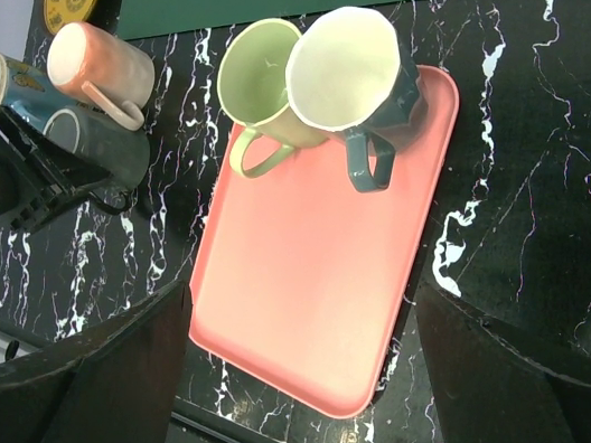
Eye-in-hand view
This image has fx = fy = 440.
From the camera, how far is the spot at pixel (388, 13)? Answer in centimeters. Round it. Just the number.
40
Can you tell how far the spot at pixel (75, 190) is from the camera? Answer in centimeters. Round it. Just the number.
42
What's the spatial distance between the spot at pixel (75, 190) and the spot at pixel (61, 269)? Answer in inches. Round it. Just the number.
9
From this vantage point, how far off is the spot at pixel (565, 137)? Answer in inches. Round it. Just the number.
12
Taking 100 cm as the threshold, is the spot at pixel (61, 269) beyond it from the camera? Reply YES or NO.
NO
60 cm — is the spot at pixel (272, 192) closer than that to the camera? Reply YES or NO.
YES
